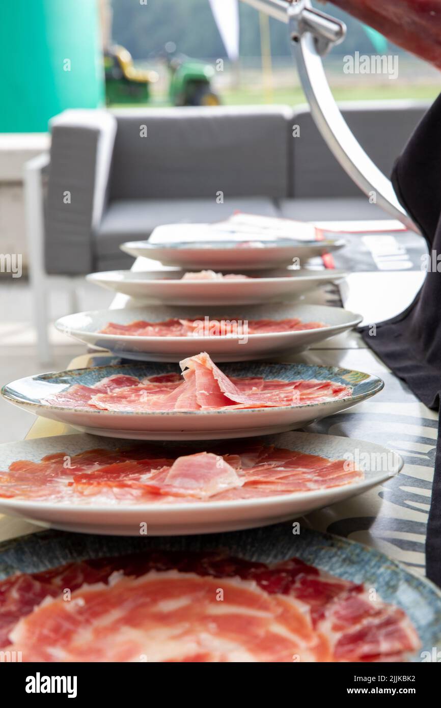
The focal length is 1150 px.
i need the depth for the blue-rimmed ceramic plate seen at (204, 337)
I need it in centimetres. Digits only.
93.1
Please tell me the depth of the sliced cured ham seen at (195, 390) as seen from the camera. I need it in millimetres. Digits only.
880
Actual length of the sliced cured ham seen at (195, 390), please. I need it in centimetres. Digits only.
23.8
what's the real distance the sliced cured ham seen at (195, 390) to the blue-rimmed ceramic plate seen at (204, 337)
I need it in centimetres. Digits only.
6.6
